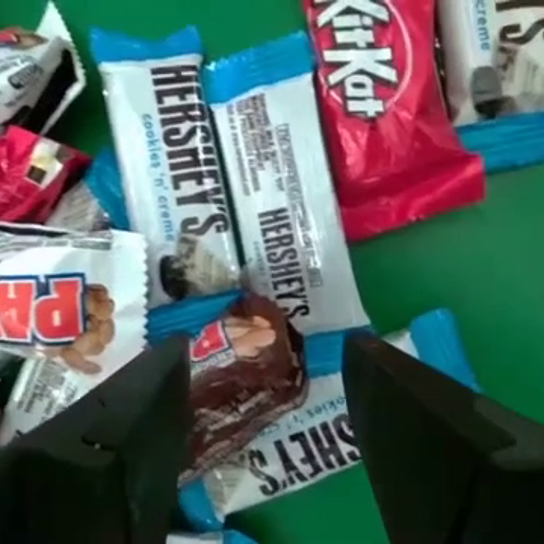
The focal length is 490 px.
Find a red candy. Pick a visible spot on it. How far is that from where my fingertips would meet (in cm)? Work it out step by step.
Where the fingertips would meet: at (270, 355), depth ≈ 10.9 cm
Red candy: at (408, 174), depth ≈ 12.4 cm
Ahead = object depth − fingertip depth = 12.4 − 10.9 = 1.5 cm
Right of the fingertips ≈ 3.6 cm
Down from the fingertips ≈ -4.3 cm
Distance = √(ahead² + right² + down²) = √(1.5² + 3.6² + (-4.3)²) = 5.8 cm
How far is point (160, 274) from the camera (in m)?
0.14
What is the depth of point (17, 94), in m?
0.14
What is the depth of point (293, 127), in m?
0.13
